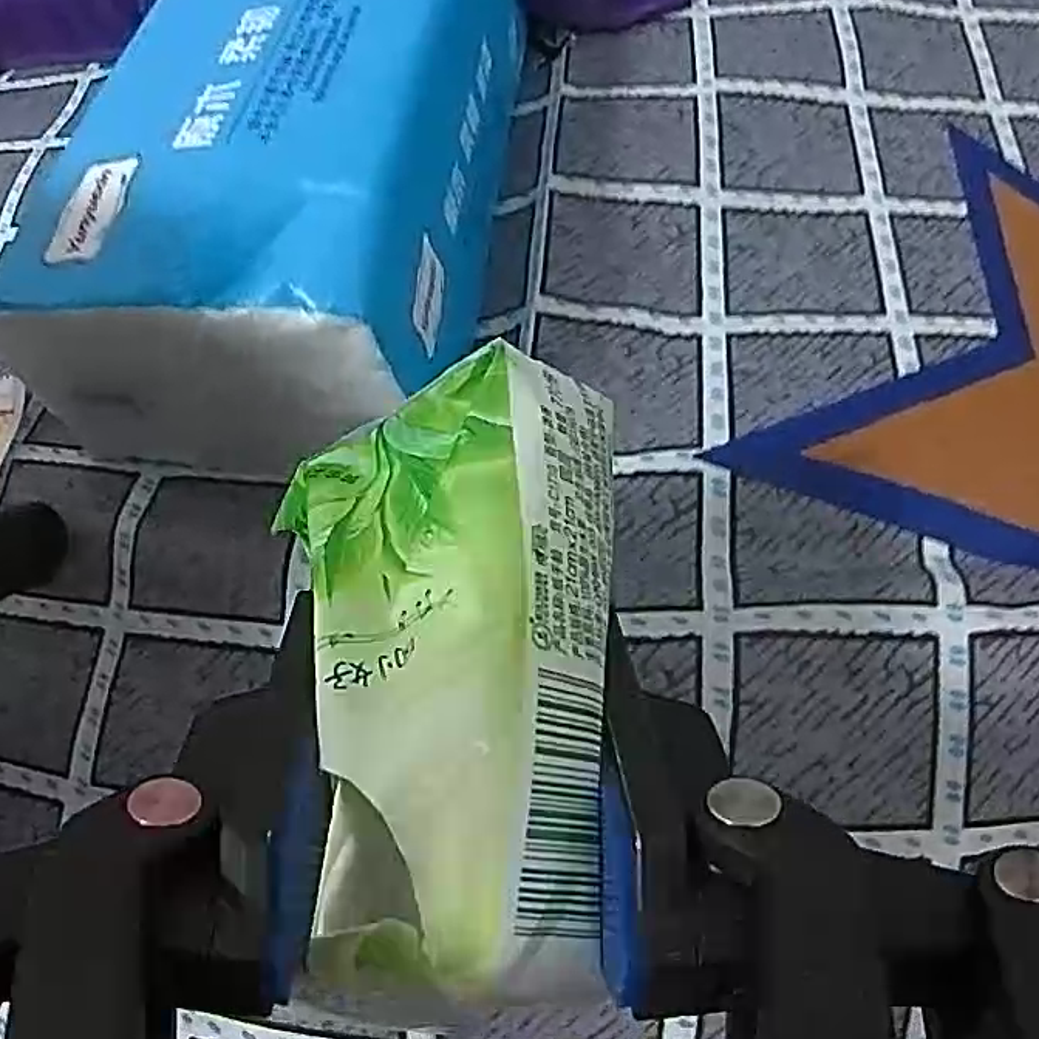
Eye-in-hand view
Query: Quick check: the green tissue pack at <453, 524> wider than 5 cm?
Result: nope
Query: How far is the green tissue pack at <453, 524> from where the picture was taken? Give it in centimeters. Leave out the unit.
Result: 9.9
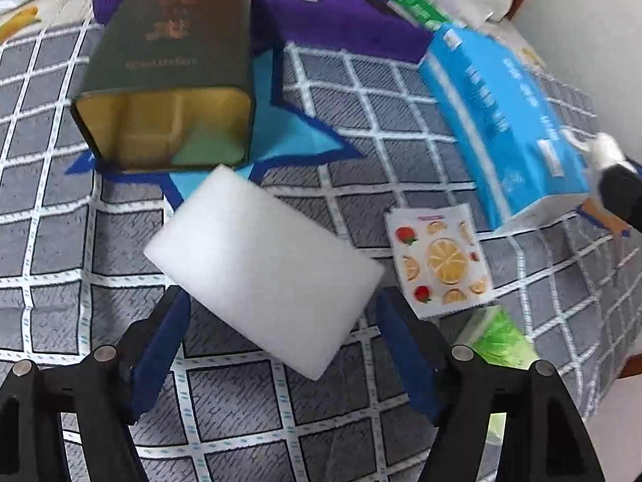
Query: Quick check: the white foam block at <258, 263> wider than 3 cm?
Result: yep
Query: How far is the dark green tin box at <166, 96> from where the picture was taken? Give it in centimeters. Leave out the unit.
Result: 10.8
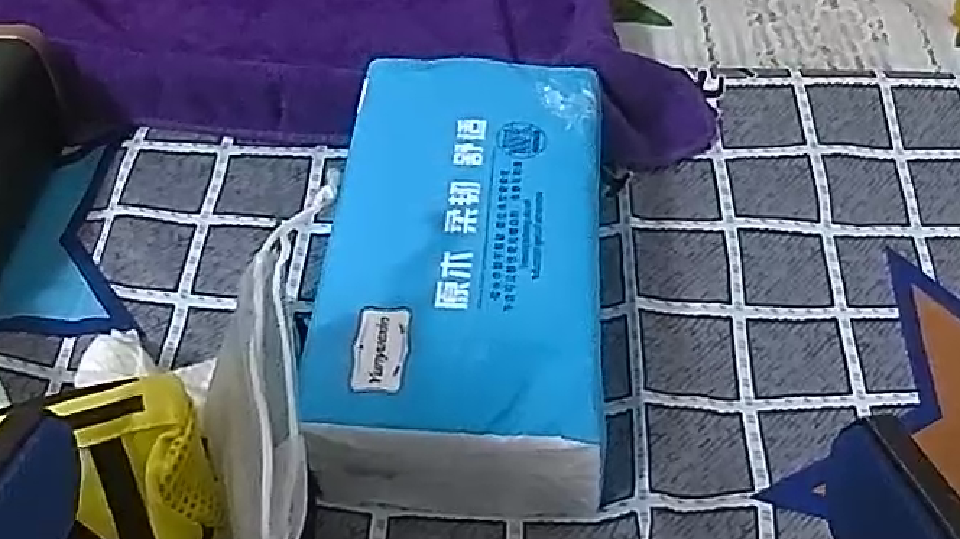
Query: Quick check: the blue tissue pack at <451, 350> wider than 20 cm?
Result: nope
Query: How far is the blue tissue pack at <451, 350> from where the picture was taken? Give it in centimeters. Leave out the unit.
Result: 24.6
